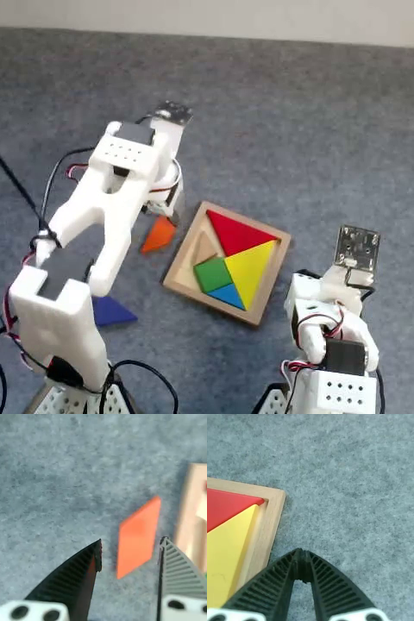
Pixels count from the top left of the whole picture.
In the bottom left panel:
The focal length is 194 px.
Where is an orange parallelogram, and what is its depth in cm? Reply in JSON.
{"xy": [139, 536], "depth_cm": 14.2}
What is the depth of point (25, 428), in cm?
12.0
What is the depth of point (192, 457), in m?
0.12
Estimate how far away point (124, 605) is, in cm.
18.4
